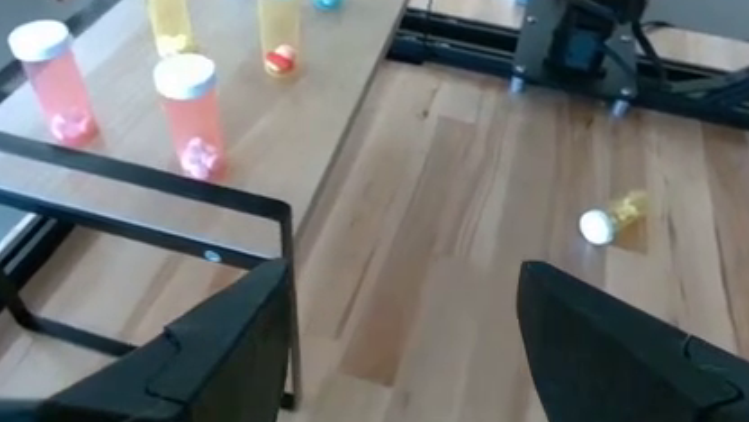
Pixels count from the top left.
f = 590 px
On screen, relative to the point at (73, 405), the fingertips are higher.
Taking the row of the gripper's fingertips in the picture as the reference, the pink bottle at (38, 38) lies above it.
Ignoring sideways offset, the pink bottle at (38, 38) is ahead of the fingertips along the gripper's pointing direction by 188 mm.
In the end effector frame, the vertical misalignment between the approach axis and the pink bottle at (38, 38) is 27 mm up.
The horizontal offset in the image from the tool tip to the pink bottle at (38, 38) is 167 mm to the left.
